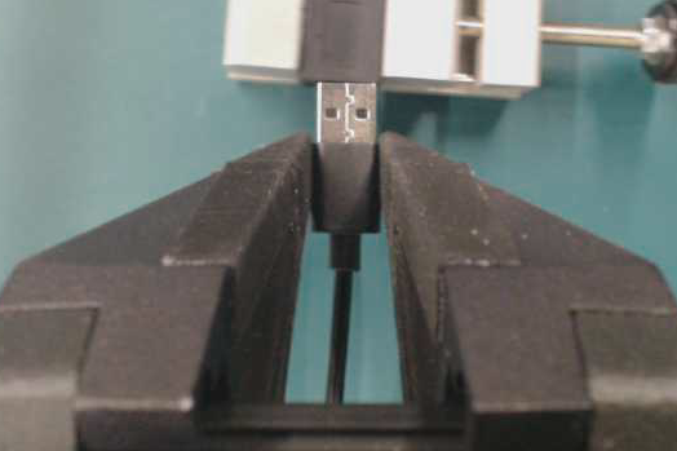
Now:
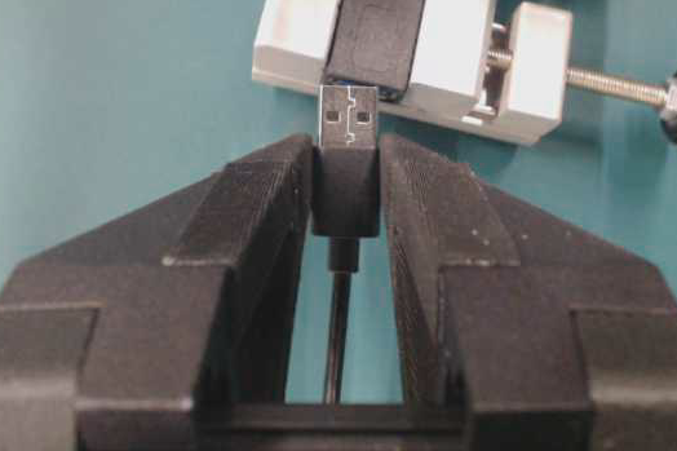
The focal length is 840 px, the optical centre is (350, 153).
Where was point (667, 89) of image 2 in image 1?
[642, 32]
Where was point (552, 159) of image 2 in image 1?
[535, 110]
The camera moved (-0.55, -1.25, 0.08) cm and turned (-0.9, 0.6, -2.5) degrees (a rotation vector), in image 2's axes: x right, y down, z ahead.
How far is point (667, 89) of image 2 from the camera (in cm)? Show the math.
Match in image 1: (642, 32)
Lens distortion: small
Without the rotation = (642, 32) rotated by (0.9, -0.6, 2.5) degrees = (638, 32)
Parallax in y = 32 − 89 = -57 px
Pixels from centre = 32 − 153 = -121 px
Depth = (focal length × move down − pixels from centre × move ahead) / parallax = (840 × (-1.25) − (-121) × 0.08) / (-57) = (-1050 − (-9.68)) / (-57) = -1040.32 / (-57) = 18.3 cm
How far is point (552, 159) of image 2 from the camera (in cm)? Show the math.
Match in image 1: (535, 110)
Lens distortion: small
Without the rotation = (535, 110) rotated by (0.9, -0.6, 2.5) degrees = (528, 105)
Parallax in y = 105 − 159 = -54 px
Pixels from centre = 105 − 153 = -48 px
Depth = (focal length × move down − pixels from centre × move ahead) / parallax = (840 × (-1.25) − (-48) × 0.08) / (-54) = (-1050 − (-3.84)) / (-54) = -1046.16 / (-54) = 19.4 cm
